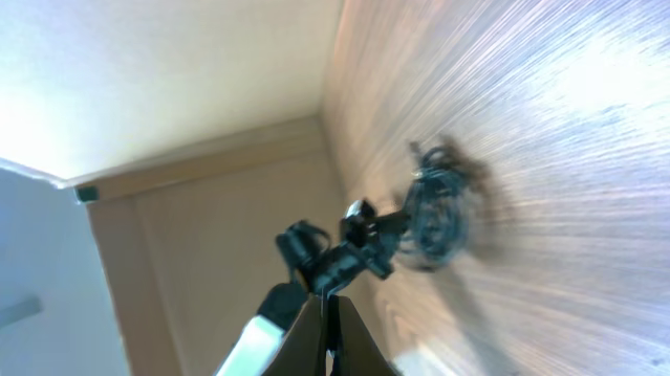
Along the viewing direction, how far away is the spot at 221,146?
39.8 inches.
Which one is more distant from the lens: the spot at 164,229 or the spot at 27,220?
The spot at 27,220.
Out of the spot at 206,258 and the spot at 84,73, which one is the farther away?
The spot at 206,258.
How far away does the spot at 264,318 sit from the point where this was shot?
19.6 inches.
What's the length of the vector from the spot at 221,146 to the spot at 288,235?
21.9 inches.
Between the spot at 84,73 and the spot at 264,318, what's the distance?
19.5 inches.
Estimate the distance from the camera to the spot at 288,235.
22.2 inches.
